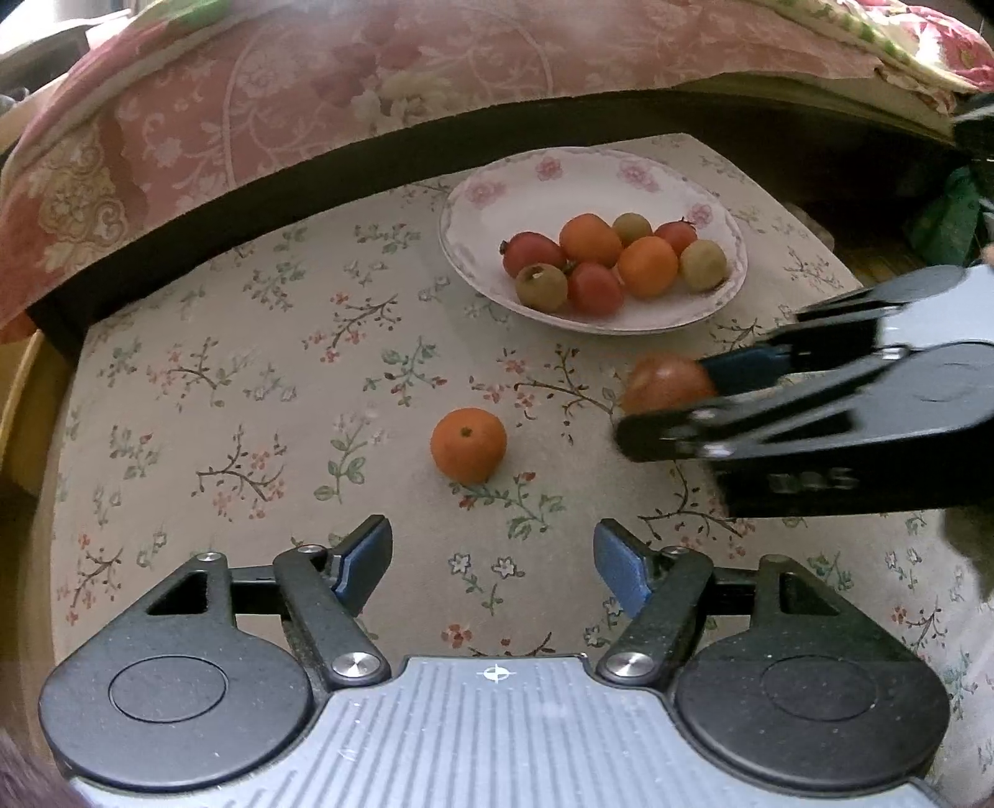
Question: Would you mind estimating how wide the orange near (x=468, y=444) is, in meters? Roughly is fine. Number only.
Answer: 0.03

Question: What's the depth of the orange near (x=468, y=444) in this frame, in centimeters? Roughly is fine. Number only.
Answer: 19

